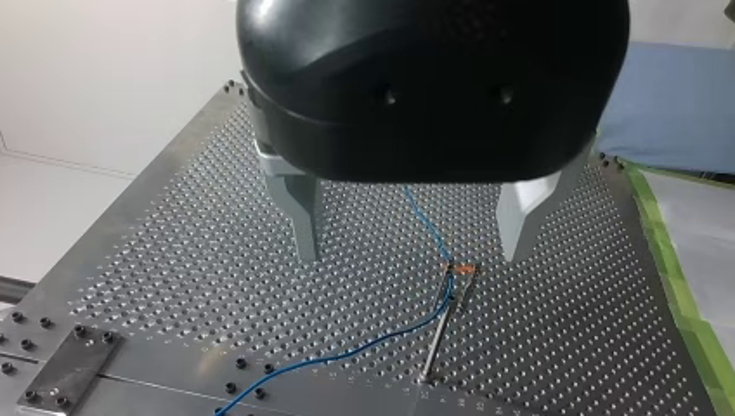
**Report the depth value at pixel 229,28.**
150.5 centimeters.

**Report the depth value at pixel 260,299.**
63.3 centimeters.

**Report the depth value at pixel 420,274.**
71.1 centimeters.

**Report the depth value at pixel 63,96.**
173.0 centimeters.

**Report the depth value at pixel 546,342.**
64.7 centimeters.

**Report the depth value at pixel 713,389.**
62.5 centimeters.

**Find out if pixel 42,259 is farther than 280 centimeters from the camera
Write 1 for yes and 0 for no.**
0

